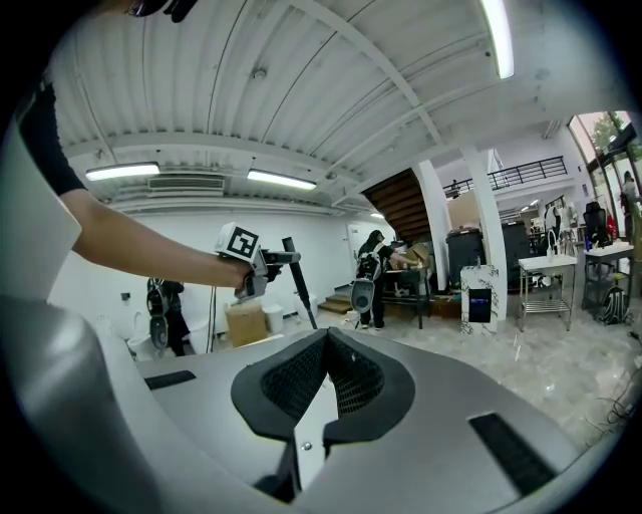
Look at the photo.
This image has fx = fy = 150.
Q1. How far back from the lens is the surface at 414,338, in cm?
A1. 167.5 cm

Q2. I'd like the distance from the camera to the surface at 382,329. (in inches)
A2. 83.5 in

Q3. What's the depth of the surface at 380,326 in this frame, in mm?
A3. 2203 mm

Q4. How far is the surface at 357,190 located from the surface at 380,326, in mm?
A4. 2753 mm

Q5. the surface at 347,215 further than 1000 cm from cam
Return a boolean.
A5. False

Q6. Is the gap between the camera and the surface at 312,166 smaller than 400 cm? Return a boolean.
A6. True

